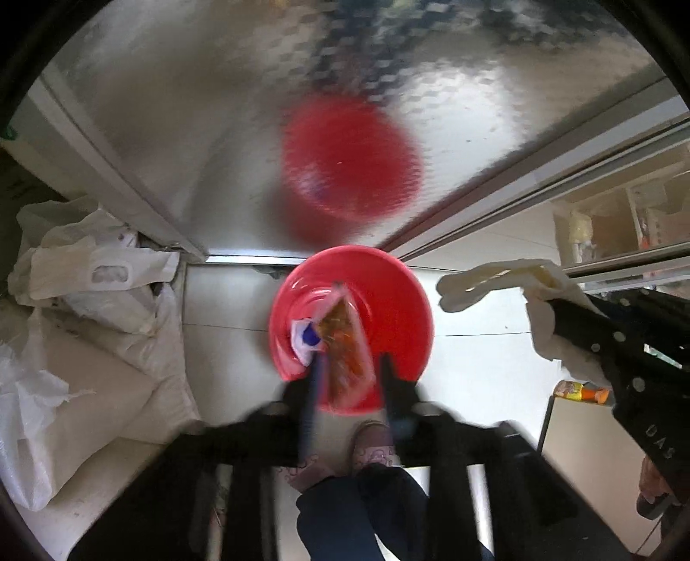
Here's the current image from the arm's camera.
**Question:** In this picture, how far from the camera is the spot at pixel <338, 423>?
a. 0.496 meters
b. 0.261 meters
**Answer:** a

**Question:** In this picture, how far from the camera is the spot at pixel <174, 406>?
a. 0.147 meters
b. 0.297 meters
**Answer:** b

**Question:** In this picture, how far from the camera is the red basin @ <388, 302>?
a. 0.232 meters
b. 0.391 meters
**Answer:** b

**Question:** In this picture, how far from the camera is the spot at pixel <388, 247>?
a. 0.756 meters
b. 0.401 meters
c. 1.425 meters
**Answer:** b

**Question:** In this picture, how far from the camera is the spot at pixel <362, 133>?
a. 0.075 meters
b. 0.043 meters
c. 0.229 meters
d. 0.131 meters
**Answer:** d

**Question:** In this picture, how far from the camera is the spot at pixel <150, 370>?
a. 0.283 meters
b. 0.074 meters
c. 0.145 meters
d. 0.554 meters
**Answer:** a

